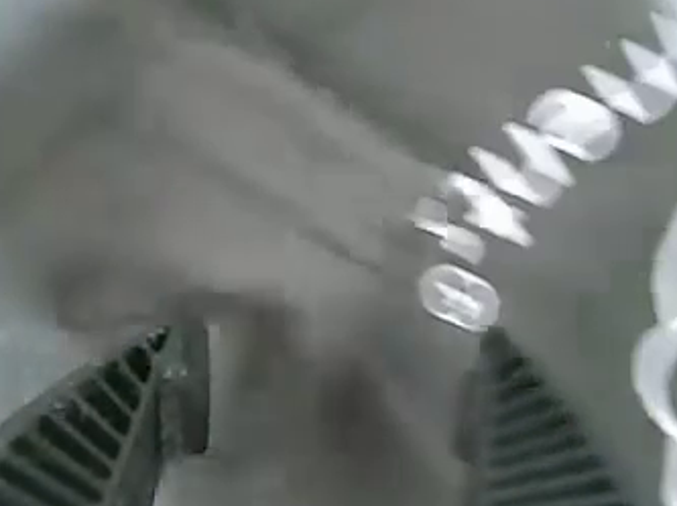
Of point (655, 393) and point (45, 33), which sits deeper in the scene? point (655, 393)
How far away does point (255, 484) sit from the point where this was shot? 8.3 inches
Point (458, 322) — depth? 8.2 inches
Quick check: how far is point (655, 393) from point (27, 110)? 6.2 inches
